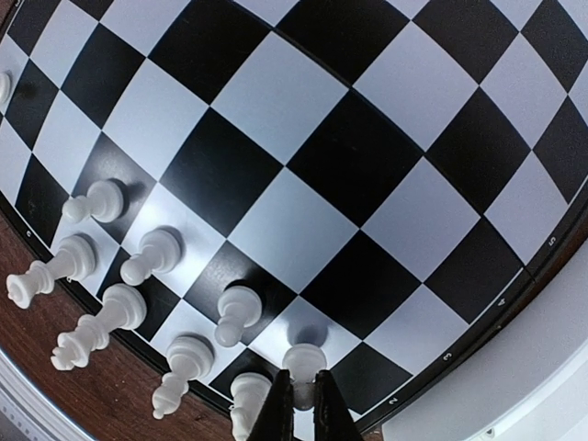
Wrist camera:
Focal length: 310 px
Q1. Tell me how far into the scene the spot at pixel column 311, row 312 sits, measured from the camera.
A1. The camera is 0.108 meters from the spot at pixel column 311, row 312.

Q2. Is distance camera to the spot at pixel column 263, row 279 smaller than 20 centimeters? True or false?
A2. True.

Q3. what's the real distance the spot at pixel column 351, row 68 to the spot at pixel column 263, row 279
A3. I'd say 0.076 meters.

